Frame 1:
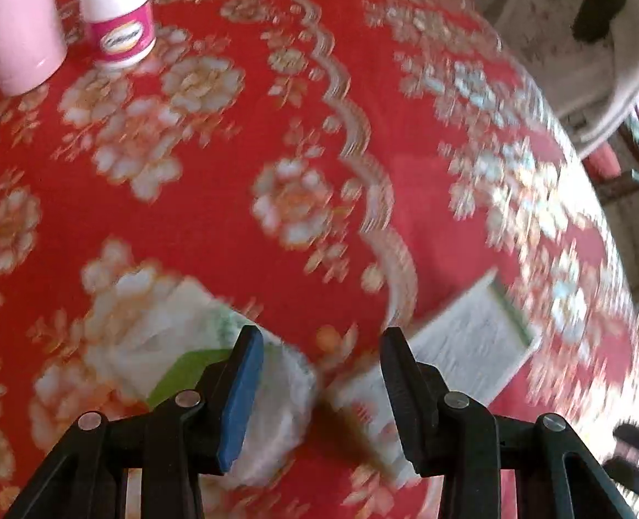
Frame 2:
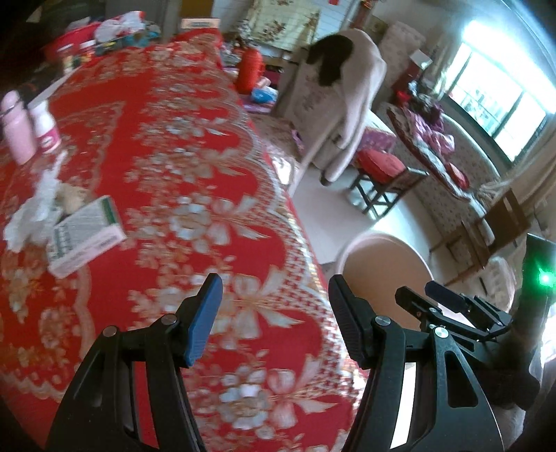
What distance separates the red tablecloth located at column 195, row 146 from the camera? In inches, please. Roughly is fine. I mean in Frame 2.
Approx. 12 in.
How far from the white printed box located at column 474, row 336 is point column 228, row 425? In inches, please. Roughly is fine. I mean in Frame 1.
Approx. 5 in.
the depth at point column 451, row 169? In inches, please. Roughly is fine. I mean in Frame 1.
Approx. 8 in.
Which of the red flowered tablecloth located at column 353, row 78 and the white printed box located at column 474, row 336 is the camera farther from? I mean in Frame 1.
The red flowered tablecloth.
